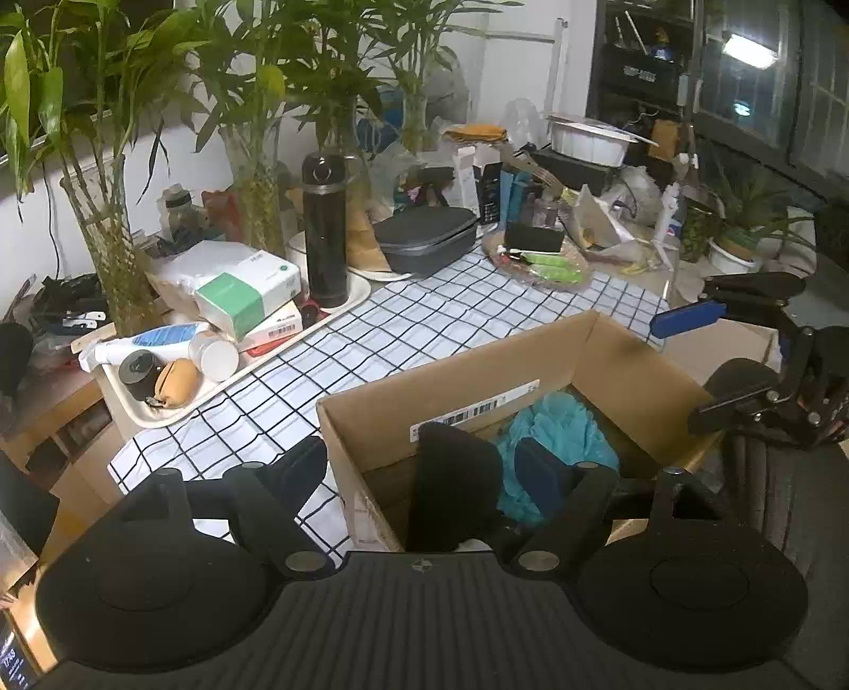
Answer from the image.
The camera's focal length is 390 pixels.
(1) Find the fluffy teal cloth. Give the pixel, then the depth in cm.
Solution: (562,430), 30.4 centimeters
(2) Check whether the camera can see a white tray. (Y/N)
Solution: Y
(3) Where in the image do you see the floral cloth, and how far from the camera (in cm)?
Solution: I'd need a view that shows the floral cloth, and this one doesn't.
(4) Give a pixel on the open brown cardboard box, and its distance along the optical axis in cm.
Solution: (626,371), 31.8 centimeters
